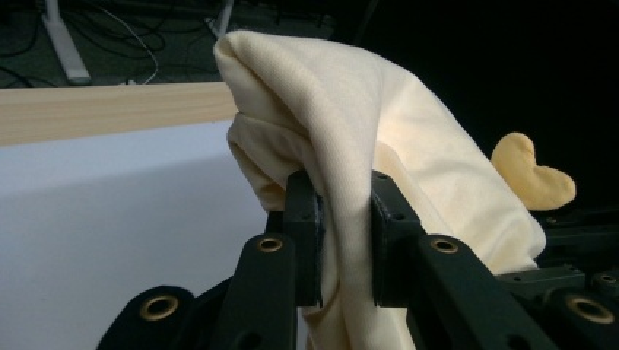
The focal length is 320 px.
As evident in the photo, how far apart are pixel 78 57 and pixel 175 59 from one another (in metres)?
0.39

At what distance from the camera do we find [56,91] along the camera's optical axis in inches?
13.78

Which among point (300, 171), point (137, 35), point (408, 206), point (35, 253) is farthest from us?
point (137, 35)

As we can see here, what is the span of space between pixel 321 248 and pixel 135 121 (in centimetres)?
35.6

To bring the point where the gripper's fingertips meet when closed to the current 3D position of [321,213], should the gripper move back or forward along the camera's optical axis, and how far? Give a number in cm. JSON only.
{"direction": "back", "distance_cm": 2.2}

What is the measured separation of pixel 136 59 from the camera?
1.37 m

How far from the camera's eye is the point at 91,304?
0.23 m

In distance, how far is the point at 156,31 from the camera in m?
1.54

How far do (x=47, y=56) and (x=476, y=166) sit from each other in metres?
1.55

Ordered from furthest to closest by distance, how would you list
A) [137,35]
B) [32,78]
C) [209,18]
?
1. [209,18]
2. [137,35]
3. [32,78]

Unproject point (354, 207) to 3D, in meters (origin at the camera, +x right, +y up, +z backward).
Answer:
(0.012, -0.009, -0.087)

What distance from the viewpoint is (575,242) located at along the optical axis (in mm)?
176

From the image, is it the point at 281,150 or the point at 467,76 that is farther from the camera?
the point at 467,76

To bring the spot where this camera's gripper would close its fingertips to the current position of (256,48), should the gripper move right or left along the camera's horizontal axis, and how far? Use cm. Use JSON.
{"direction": "left", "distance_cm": 2.6}

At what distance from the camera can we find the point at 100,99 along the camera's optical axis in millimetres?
367

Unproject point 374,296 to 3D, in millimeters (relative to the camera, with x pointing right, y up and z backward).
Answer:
(17, -33, -85)

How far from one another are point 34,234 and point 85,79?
1.17 metres

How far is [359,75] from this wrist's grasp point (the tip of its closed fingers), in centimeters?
4.8

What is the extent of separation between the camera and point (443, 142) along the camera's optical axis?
7.12 inches

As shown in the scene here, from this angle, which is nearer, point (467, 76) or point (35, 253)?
point (35, 253)

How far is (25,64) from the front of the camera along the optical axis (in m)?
1.14

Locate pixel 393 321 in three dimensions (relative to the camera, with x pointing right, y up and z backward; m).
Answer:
(0.022, -0.039, -0.084)

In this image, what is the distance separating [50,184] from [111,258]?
0.286 feet

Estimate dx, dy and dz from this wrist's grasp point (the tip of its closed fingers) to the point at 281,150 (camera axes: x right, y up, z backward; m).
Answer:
(-0.020, 0.016, 0.000)

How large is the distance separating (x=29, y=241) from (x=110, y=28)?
5.049ft

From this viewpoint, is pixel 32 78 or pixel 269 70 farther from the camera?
pixel 32 78

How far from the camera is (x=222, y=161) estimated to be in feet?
1.19
